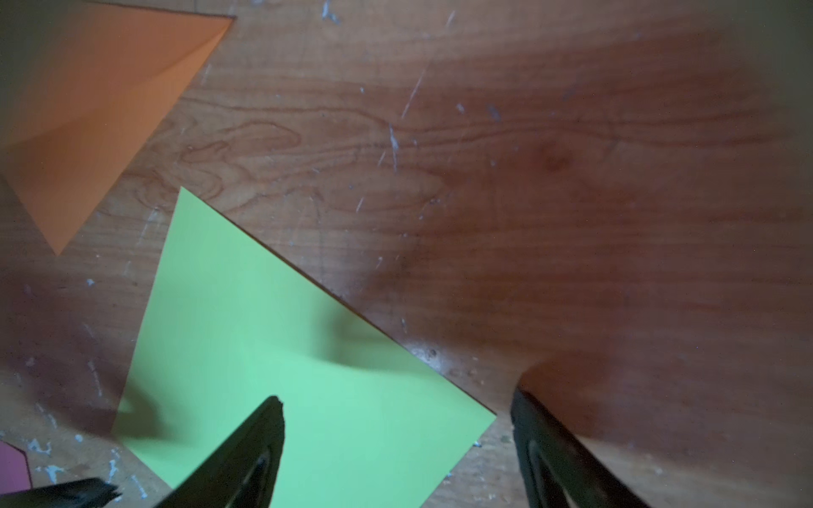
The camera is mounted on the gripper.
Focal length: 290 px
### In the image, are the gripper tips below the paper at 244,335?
Yes

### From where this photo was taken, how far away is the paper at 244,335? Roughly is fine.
About 130 mm

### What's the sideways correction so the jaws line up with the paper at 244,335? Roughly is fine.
Left 72 mm

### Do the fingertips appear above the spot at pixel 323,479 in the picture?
Yes

